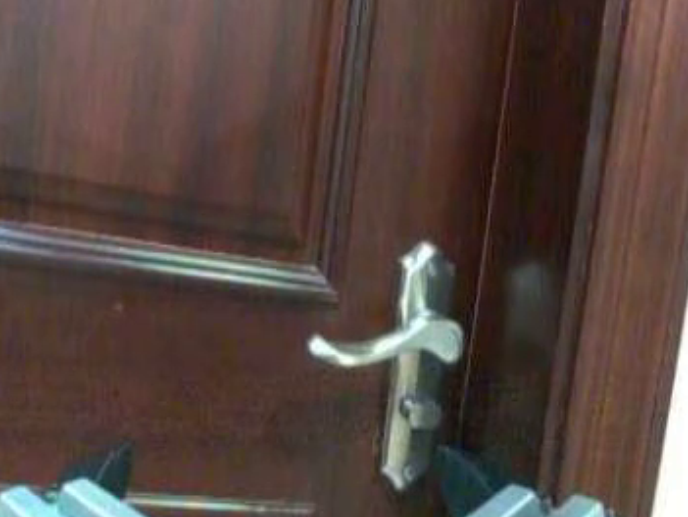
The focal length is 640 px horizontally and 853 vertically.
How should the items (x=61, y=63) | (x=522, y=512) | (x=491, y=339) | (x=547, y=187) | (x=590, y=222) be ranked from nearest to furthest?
(x=522, y=512) < (x=61, y=63) < (x=590, y=222) < (x=547, y=187) < (x=491, y=339)

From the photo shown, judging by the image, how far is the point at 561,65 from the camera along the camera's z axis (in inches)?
17.98

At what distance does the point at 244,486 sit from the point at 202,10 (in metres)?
0.264

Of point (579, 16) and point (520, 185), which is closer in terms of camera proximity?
point (579, 16)

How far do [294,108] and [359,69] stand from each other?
53 millimetres

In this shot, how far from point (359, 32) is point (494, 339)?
0.651 feet

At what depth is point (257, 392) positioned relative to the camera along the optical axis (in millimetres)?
468

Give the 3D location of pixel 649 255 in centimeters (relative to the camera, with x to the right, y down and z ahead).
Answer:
(19.0, -0.1, 42.6)

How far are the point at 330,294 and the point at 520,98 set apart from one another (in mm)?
177

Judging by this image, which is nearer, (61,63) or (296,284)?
(61,63)

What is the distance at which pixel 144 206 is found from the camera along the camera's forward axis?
42.8cm

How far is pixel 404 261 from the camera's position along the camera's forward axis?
49.5 centimetres

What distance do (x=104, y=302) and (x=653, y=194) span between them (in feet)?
1.186

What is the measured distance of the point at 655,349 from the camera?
43.0 centimetres

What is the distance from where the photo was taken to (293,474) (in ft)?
1.592

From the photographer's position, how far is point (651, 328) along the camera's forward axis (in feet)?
1.408

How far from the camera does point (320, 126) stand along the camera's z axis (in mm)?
465

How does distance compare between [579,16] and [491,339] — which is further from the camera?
[491,339]

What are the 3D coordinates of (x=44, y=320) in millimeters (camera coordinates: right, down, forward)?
(-205, 32, 410)

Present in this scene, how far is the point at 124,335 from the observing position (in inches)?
16.95

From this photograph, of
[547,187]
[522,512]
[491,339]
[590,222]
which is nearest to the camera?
[522,512]

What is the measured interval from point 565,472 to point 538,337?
0.069 metres

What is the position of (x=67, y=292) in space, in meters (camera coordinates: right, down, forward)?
(-0.190, 0.018, 0.414)
